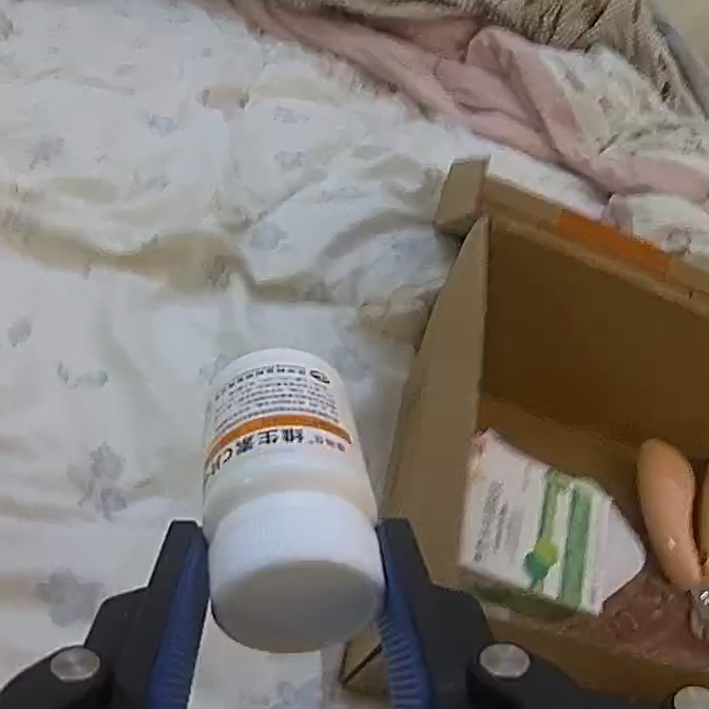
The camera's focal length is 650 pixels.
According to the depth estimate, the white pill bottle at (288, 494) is 10.9 cm from the camera.
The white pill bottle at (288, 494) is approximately 3.1 cm in width.
